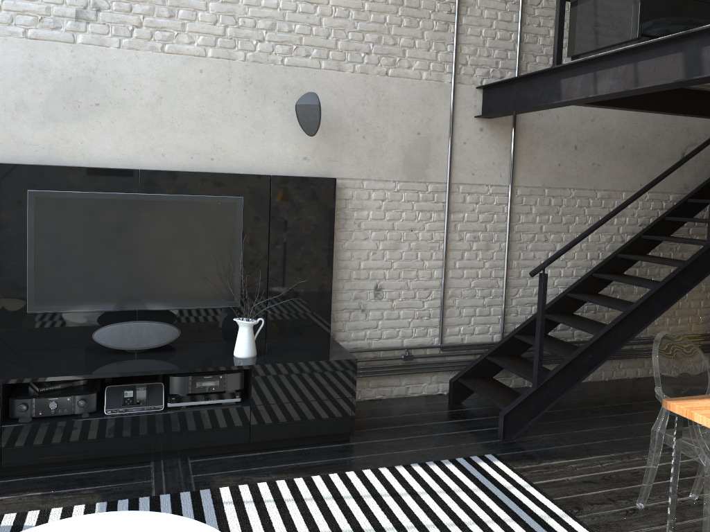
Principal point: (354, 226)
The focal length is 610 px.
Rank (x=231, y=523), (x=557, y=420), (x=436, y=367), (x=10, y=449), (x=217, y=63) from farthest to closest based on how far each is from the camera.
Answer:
1. (x=436, y=367)
2. (x=557, y=420)
3. (x=217, y=63)
4. (x=10, y=449)
5. (x=231, y=523)

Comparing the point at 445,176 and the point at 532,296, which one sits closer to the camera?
the point at 445,176

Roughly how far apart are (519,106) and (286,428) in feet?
9.01

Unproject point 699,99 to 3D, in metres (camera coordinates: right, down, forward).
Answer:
(2.43, -0.90, 4.33)

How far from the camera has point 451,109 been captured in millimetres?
4817

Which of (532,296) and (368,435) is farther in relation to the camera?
(532,296)

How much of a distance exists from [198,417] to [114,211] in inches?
55.2

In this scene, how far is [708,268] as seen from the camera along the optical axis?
4.64m

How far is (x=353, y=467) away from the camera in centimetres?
365

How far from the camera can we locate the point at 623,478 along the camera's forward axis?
144 inches

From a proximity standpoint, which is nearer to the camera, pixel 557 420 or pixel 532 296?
pixel 557 420

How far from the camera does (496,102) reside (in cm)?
472

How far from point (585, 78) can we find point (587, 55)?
0.17 metres

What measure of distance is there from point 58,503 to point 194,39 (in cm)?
291

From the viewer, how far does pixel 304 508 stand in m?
3.16

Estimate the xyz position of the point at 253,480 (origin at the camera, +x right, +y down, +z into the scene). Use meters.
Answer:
(-0.57, 1.43, 3.45)

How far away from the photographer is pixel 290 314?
175 inches

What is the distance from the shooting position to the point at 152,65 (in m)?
4.09

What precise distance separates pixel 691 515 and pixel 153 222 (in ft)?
11.7

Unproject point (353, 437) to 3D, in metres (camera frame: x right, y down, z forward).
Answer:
(-0.01, 1.41, 4.09)

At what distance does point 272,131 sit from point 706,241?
3.37 metres

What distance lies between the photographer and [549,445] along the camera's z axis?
13.4 ft

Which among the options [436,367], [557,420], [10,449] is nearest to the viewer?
[10,449]
